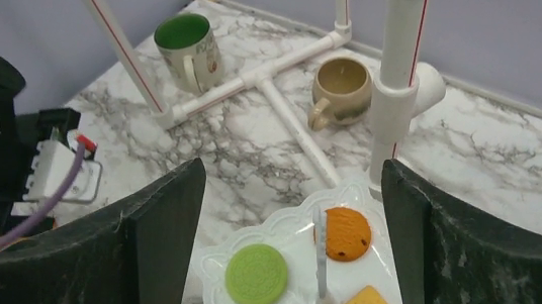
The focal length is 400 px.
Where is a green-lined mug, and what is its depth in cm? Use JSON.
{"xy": [192, 47], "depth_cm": 68.3}
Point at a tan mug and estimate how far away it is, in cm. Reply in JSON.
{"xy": [342, 80], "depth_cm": 67.1}
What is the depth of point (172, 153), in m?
0.68
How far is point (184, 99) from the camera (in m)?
0.76
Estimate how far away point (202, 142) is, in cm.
68.8
